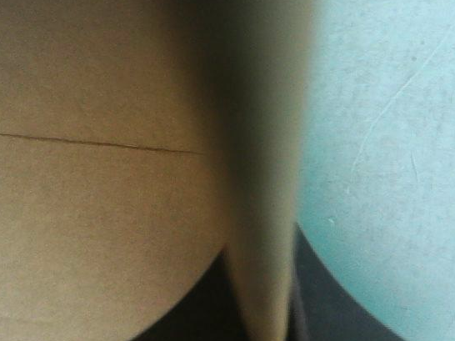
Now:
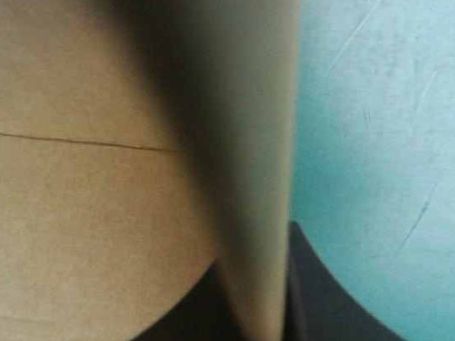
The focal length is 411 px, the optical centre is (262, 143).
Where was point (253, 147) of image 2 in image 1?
[296, 188]
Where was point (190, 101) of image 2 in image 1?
[239, 136]
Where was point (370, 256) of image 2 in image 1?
[418, 326]
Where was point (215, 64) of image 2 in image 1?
[268, 104]
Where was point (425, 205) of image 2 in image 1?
out of view
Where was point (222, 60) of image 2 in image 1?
[275, 101]
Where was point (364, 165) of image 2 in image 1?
[412, 218]
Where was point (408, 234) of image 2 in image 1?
out of view
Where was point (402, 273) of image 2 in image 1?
out of view
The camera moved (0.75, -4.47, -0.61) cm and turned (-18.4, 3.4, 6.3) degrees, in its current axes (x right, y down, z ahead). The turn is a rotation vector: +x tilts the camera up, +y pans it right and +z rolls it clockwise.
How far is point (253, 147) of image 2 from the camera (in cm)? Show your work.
In image 1: (296, 188)
Lens distortion: small
Without the rotation = (296, 188) rotated by (18.4, -3.4, -6.3) degrees = (269, 52)
Disparity in y = 52 - 147 = -95 px
Pixels from centre = 52 - 143 = -91 px
Depth = (focal length * move down - pixels from centre * move ahead) / disparity = (411 * (-4.47) - (-91) * (-0.61)) / (-95) = (-1837.17 - 55.51) / (-95) = -1892.68 / (-95) = 19.9 cm
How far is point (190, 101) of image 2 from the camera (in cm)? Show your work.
In image 1: (239, 136)
Lens distortion: small
Without the rotation = (239, 136) rotated by (18.4, -3.4, -6.3) degrees = (204, 3)
Disparity in y = 3 - 101 = -98 px
Pixels from centre = 3 - 143 = -140 px
Depth = (focal length * move down - pixels from centre * move ahead) / disparity = (411 * (-4.47) - (-140) * (-0.61)) / (-98) = (-1837.17 - 85.4) / (-98) = -1922.57 / (-98) = 19.6 cm
